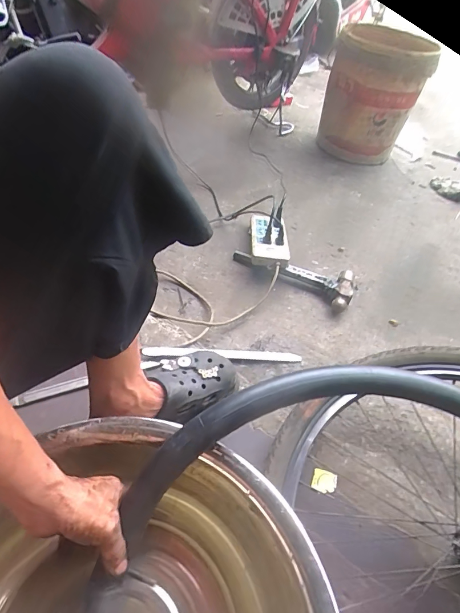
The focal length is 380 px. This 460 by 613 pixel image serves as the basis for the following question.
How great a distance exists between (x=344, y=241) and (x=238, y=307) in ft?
1.203

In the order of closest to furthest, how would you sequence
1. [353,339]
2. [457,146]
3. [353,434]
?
1. [353,434]
2. [353,339]
3. [457,146]

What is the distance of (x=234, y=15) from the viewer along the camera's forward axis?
1.020 meters

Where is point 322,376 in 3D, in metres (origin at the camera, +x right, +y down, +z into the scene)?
(0.108, 0.081, 0.436)

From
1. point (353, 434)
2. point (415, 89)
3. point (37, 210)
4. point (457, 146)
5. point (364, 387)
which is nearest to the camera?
point (37, 210)

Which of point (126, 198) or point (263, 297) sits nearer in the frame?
point (126, 198)

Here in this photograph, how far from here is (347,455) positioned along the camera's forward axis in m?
0.574

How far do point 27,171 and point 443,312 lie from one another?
87.2 cm

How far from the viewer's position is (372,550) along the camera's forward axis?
480 mm

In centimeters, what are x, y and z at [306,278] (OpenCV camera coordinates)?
(17.4, -6.3, 85.9)

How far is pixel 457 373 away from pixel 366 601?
1.067 ft

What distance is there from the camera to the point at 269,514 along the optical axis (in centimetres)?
40.1

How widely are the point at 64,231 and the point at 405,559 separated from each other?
1.796 feet

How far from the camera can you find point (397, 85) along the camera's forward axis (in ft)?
3.532

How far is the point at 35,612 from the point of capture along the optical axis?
1.415 feet

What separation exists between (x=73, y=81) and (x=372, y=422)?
2.027ft

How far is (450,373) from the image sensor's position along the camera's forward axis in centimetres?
55.8

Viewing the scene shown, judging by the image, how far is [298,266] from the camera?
2.863 ft

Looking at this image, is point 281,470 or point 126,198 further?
point 281,470

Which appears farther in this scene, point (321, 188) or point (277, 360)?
point (321, 188)

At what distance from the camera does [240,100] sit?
135.9cm

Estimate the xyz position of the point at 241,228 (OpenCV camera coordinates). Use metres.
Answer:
(0.030, -0.204, 0.976)

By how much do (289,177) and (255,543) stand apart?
101.0 centimetres
